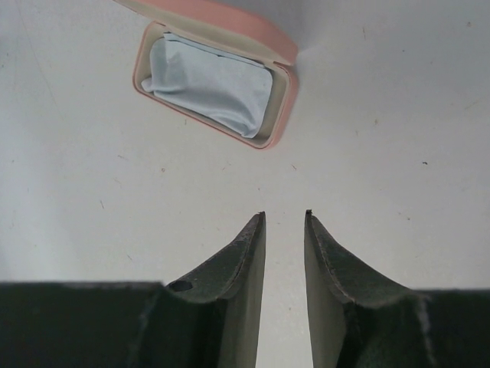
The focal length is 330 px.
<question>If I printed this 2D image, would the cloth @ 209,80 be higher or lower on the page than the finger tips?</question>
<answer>higher</answer>
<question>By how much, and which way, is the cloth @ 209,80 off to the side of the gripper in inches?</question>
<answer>2.7in left</answer>
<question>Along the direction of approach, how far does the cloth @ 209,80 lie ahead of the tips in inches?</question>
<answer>6.9in</answer>
